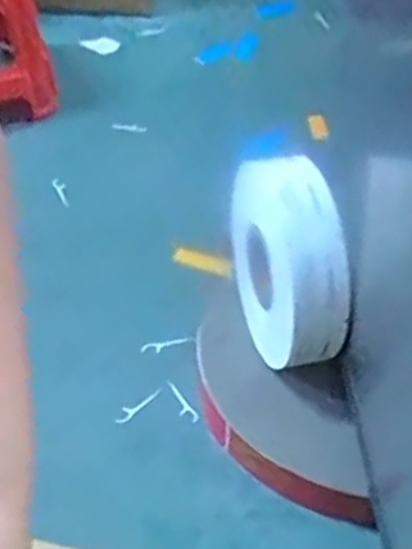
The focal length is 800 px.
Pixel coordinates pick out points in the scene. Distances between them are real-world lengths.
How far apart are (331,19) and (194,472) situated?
1201mm

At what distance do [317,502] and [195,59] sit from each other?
46.66 inches

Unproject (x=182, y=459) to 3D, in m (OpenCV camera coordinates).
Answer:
(-0.028, 0.222, 0.950)

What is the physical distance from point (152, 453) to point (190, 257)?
0.368 m

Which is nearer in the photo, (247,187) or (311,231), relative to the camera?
(311,231)

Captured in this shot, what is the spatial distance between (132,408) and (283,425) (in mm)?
206

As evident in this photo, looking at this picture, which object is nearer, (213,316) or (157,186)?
(213,316)

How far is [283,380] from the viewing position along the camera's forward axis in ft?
3.068

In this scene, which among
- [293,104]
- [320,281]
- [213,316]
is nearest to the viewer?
[320,281]

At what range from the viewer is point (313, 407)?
0.892 meters

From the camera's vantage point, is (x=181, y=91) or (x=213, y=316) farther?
(x=181, y=91)

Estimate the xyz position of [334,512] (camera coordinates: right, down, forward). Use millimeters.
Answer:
(140, 259, 852)

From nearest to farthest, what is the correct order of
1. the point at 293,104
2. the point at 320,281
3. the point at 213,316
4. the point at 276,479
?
1. the point at 320,281
2. the point at 276,479
3. the point at 213,316
4. the point at 293,104

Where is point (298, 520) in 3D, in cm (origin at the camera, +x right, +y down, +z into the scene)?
(10.3, 27.4, 87.6)

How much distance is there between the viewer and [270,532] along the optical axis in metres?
0.884

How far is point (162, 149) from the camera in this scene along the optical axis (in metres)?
1.838

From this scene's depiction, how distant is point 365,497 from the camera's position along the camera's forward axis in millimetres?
807

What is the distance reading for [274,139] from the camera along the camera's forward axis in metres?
1.692

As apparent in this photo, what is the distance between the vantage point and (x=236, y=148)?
69.03 inches

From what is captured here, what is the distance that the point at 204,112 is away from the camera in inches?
70.93

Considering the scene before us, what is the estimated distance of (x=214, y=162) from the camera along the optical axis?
177.6 centimetres

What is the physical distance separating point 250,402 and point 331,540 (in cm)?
18.9

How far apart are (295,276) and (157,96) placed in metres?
1.123
